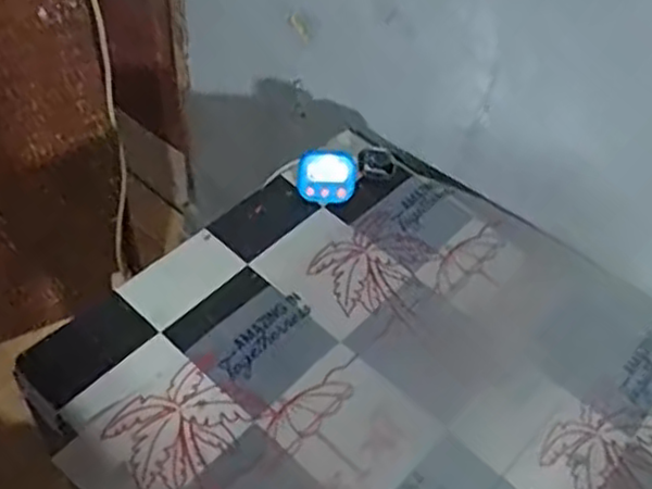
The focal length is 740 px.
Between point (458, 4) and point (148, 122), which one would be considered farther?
point (148, 122)

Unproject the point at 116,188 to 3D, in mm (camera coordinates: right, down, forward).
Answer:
(-394, -105, 1399)

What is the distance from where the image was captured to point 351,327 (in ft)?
2.66

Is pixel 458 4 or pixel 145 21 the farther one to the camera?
pixel 145 21

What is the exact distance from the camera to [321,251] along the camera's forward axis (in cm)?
86.6

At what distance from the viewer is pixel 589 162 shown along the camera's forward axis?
2.865 feet

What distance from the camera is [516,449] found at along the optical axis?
733 mm

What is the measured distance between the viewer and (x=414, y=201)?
3.056 ft

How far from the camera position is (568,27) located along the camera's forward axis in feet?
2.69

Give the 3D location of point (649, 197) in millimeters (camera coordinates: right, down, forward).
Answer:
(364, -53, 840)

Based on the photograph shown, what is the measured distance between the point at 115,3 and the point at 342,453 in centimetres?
110.3

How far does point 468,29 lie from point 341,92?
11.87 inches

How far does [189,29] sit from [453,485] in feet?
3.01

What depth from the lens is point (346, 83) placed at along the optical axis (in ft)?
3.66

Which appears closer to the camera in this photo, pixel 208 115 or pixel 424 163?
pixel 424 163

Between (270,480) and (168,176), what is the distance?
1.11m

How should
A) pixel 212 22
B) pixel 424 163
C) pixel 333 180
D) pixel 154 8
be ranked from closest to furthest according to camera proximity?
pixel 333 180 < pixel 424 163 < pixel 212 22 < pixel 154 8

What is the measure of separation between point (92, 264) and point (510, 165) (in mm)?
869

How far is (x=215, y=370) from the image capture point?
754 millimetres

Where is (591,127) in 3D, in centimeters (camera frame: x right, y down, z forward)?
(30.5, -13.4, 85.6)

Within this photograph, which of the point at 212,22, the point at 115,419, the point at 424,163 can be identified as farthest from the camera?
the point at 212,22

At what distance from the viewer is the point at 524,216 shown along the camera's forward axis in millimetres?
966

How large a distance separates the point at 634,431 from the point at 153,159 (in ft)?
3.91
